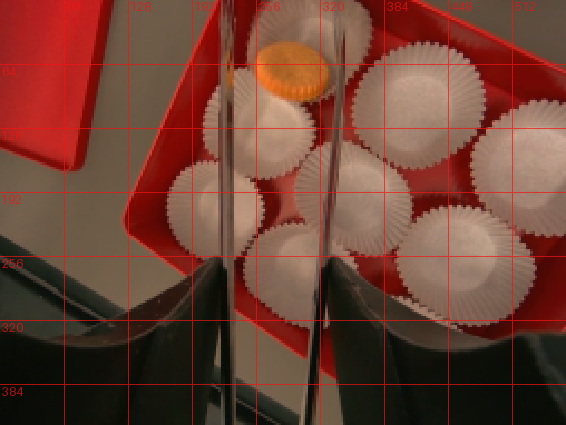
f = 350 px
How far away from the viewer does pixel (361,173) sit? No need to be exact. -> 22 cm
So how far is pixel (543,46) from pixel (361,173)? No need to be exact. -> 13 cm
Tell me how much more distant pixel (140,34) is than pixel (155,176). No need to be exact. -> 4 cm
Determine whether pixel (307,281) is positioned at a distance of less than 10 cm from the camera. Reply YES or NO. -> NO
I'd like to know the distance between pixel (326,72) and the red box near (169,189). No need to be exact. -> 14 cm
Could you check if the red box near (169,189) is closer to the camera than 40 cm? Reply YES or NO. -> YES
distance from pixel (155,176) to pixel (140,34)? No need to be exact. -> 13 cm
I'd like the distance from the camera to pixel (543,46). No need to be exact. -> 21 cm
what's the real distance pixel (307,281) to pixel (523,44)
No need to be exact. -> 20 cm
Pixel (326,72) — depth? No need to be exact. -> 23 cm
